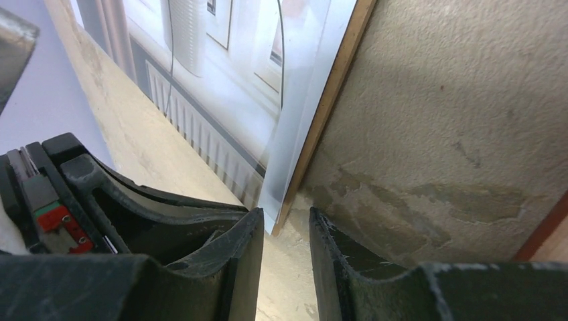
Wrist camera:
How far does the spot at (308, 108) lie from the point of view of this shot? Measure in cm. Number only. 11.4
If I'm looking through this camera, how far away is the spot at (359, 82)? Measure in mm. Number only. 99
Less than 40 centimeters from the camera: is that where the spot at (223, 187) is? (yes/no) Yes.
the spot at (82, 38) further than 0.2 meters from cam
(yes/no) Yes.
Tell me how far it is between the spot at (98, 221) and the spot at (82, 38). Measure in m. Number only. 0.333
